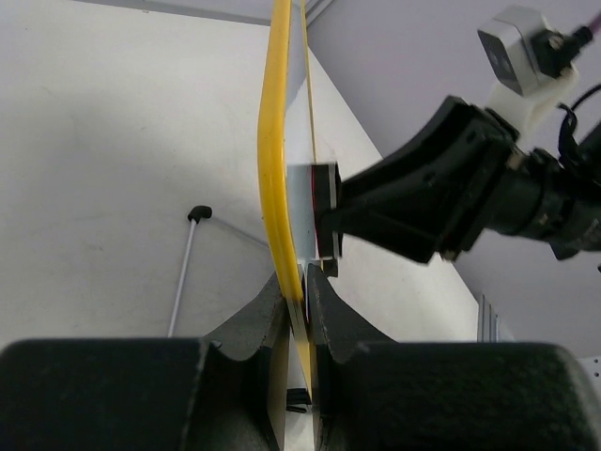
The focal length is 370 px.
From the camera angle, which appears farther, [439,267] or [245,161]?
[439,267]

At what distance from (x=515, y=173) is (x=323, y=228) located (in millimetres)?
128

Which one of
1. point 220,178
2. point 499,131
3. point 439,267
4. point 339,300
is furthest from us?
point 439,267

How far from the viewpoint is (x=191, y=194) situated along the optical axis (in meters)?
0.350

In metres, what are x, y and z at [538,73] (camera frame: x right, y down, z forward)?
(0.135, -0.090, 0.208)

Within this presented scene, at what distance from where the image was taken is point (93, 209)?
0.274 metres

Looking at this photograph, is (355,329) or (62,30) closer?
(355,329)

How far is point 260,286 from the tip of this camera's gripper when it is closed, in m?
0.221

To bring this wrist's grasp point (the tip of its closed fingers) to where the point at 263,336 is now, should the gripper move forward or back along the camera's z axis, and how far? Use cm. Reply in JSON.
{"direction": "back", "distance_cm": 7.1}

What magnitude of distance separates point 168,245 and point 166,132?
0.126 metres

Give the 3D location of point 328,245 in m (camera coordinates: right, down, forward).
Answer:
(0.019, 0.011, 0.276)

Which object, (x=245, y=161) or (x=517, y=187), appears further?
(x=245, y=161)

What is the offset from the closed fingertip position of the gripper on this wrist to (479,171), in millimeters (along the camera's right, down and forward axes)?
(109, -54, 73)

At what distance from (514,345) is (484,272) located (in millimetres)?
908

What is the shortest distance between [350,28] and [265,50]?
0.252 m

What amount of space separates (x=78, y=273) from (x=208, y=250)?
111 millimetres

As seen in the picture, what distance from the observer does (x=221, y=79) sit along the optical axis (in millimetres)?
477

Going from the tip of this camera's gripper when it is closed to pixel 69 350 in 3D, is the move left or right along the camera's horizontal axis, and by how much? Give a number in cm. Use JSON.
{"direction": "left", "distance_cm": 2.0}

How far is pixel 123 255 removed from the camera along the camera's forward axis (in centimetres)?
27.6

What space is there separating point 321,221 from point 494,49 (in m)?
0.152

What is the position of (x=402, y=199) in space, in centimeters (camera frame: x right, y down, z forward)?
(6.8, -2.2, 25.0)

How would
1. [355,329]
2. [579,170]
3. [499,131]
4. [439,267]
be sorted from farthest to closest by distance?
[439,267]
[579,170]
[499,131]
[355,329]

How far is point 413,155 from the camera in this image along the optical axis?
0.272 m

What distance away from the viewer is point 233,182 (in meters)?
0.402

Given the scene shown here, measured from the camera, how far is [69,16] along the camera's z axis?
0.336 metres

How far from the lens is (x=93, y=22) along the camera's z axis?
1.167 feet

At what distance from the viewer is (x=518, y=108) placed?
0.224 meters
